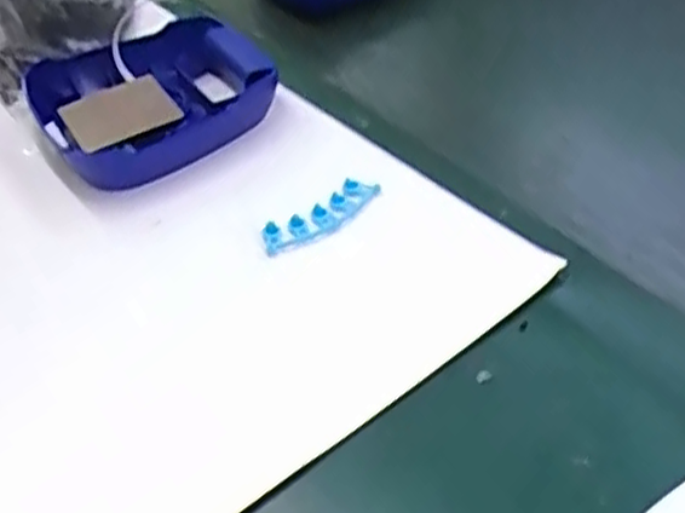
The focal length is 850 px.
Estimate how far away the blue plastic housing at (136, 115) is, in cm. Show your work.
Edges: (47, 137), (276, 67)
True size ≈ 20.5 cm
Size in pixels = √((276 - 47)² + (137 - 67)²) = 239 px
Depth = focal length × true size / size in pixels = 850 × 20.5 / 239 = 72.9 cm
